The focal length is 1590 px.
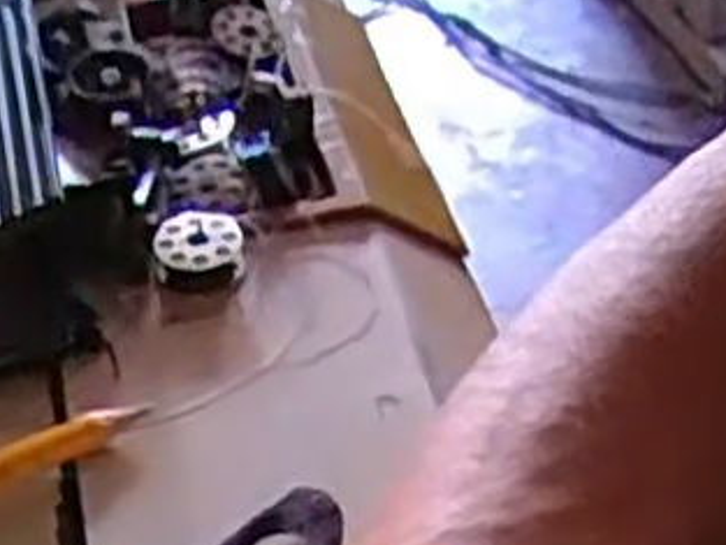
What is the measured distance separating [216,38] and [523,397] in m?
0.245

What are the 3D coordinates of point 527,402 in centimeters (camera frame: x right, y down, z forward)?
(3.3, 2.6, 32.9)

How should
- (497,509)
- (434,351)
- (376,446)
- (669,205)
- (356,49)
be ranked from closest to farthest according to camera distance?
(497,509) < (669,205) < (376,446) < (434,351) < (356,49)

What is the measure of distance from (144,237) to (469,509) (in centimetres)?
17.2

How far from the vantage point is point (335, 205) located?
0.473 metres

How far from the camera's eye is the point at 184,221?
1.475 ft

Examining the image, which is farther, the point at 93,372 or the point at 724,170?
the point at 93,372

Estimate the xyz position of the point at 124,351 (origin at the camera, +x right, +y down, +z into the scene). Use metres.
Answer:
(-0.064, 0.021, 0.424)

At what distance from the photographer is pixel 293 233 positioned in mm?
464

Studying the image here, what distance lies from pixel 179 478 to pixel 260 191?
4.40 inches

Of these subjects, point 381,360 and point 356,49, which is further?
point 356,49

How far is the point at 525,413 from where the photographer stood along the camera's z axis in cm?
32.6

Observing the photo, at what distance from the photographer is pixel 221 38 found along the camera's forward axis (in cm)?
53.7

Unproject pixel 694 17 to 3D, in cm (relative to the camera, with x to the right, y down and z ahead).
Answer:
(39.0, -30.2, 191.9)

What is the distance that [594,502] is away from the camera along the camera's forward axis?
1.013 ft

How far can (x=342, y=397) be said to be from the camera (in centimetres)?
41.5

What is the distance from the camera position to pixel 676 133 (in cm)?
200.0

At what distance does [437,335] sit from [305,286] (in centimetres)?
4.0

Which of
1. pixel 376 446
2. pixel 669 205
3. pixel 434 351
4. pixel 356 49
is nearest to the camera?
pixel 669 205

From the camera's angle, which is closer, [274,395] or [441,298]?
[274,395]

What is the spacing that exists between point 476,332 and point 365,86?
0.352 feet

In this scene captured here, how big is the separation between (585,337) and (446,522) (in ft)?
0.180

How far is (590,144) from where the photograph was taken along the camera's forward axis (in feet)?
6.366
